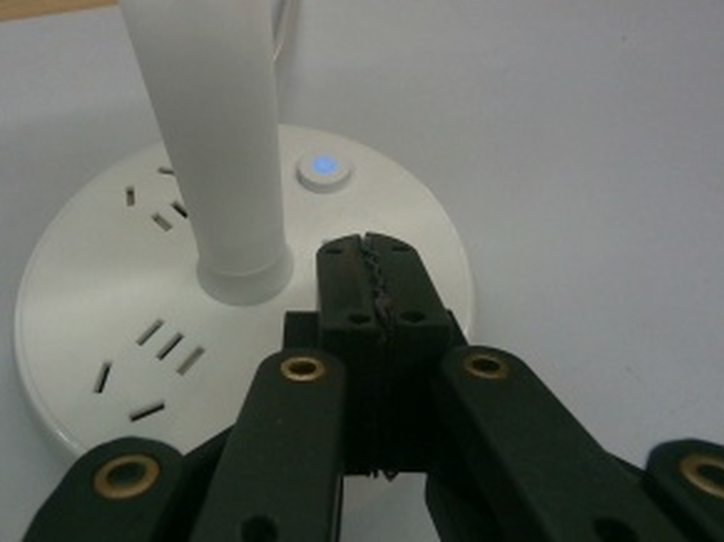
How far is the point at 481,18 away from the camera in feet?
0.872

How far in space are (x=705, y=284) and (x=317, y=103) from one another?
153 mm

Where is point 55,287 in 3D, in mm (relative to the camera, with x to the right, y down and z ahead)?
(-78, 4, 130)

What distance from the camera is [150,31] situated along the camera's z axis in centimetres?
7.5

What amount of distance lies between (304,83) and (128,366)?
154 mm

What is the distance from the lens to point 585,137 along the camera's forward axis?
0.220 metres

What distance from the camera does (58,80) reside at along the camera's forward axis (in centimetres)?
22.2

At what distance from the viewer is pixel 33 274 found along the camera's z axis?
13.2 centimetres

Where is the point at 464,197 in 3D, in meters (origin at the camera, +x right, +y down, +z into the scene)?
(0.036, -0.026, 0.197)

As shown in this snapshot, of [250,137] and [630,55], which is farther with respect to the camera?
[630,55]

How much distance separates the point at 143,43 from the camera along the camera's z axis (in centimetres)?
7.8

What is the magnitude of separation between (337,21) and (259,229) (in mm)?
183

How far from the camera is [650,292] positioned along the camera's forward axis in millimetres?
178

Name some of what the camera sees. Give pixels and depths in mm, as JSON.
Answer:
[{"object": "button", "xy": [322, 167], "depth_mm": 156}]

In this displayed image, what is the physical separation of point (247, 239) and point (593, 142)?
159 millimetres

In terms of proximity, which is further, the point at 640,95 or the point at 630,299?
the point at 640,95

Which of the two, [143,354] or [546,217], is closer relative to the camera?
[143,354]

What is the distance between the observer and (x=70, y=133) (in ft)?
0.667
